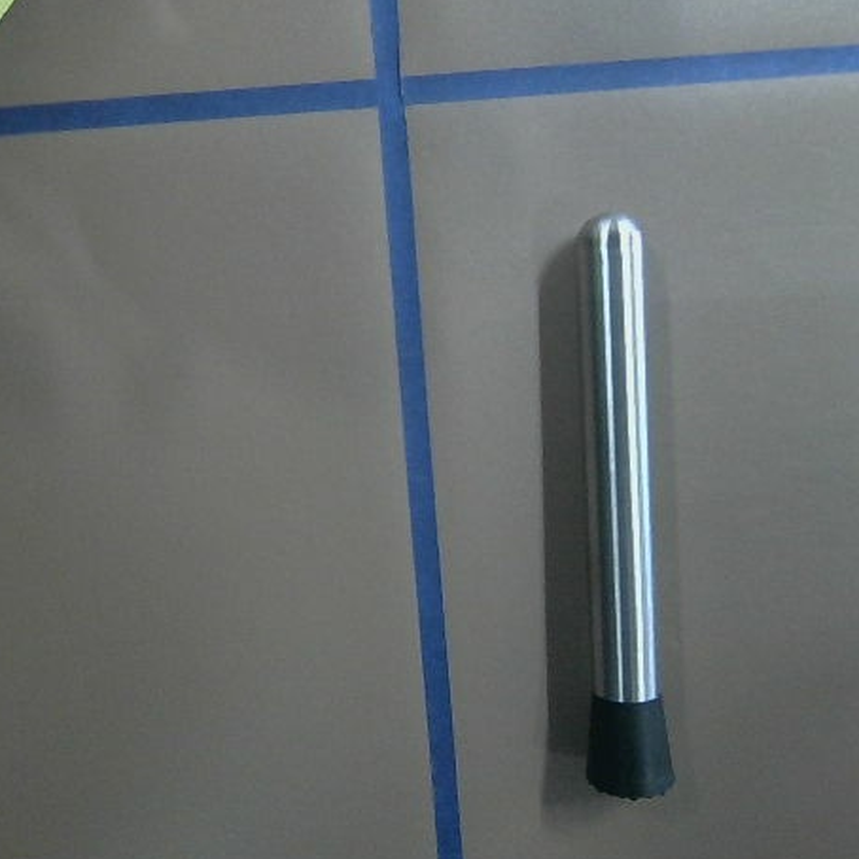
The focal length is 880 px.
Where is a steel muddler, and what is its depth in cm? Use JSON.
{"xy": [625, 528], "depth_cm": 31.7}
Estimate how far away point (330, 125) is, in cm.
31.5
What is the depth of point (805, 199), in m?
0.324
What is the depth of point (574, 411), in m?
0.329
